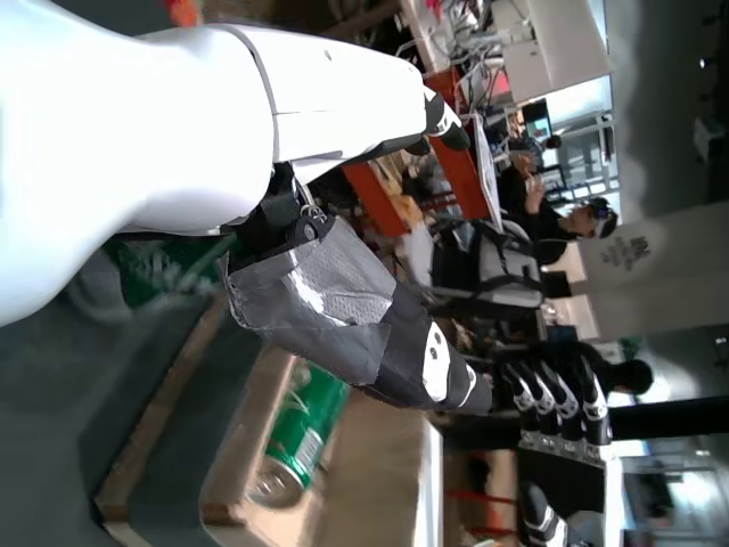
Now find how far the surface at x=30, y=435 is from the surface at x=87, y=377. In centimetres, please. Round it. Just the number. 4
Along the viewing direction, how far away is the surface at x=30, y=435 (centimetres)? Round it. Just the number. 22
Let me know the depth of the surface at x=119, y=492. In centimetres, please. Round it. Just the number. 23
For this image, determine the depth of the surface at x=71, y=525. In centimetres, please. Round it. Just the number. 23
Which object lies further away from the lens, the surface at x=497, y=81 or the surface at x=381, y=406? surface at x=497, y=81
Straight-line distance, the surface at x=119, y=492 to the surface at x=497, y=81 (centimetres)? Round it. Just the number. 170
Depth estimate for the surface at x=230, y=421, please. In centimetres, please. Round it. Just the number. 23
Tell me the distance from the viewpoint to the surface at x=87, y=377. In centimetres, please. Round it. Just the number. 25
